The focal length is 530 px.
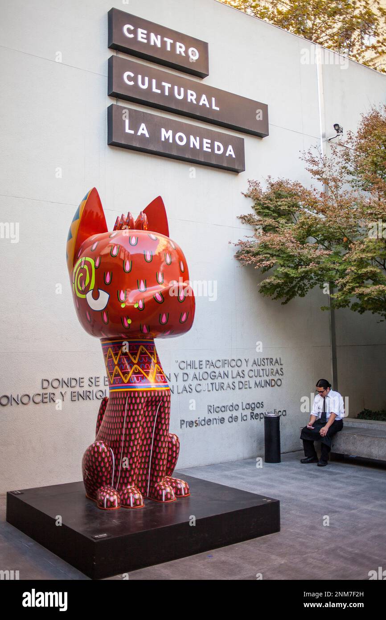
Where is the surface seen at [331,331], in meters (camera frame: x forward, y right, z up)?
(10.34, 2.69, -0.41)

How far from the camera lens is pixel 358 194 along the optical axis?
10.2 metres

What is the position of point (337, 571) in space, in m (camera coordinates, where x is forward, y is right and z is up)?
(3.99, 1.08, -1.95)

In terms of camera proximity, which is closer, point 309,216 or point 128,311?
point 128,311

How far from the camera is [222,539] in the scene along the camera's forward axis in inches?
175

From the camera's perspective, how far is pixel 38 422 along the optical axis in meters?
6.74

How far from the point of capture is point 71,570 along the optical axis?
13.1 feet

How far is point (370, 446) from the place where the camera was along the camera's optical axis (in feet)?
25.2

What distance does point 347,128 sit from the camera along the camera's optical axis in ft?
36.2

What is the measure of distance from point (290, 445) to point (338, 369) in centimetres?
189

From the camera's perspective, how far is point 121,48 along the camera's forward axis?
25.8 feet

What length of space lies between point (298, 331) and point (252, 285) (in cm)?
139

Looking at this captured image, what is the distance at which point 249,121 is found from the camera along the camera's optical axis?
30.3ft

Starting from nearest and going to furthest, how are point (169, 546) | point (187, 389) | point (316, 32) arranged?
point (169, 546) → point (187, 389) → point (316, 32)

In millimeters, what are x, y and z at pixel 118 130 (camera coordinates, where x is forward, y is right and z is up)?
(7598, -1056, 2553)

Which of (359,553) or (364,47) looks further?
(364,47)

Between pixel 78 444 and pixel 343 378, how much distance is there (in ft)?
18.4

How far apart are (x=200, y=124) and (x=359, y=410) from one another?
20.5 ft

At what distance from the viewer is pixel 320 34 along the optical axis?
16328 mm

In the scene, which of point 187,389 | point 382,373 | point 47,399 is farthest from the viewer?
point 382,373

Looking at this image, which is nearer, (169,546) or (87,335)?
(169,546)

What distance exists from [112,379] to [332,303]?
5.62 metres

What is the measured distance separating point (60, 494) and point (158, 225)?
2761mm
